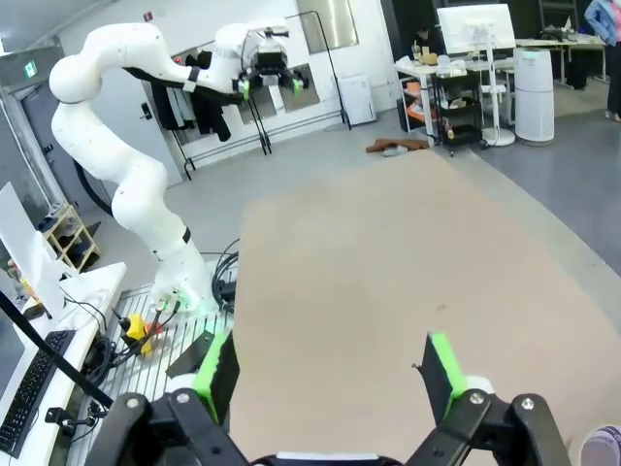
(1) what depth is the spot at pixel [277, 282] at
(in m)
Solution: It's about 0.684 m away.
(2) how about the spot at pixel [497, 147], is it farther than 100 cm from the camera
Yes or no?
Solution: yes
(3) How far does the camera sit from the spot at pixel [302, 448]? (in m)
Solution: It's 0.396 m away.
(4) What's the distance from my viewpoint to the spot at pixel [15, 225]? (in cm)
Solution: Estimated at 82.8 cm.
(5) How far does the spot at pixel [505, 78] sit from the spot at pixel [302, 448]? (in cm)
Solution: That's roughly 364.7 cm.
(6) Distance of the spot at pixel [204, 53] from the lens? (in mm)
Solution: 3287 mm or so.
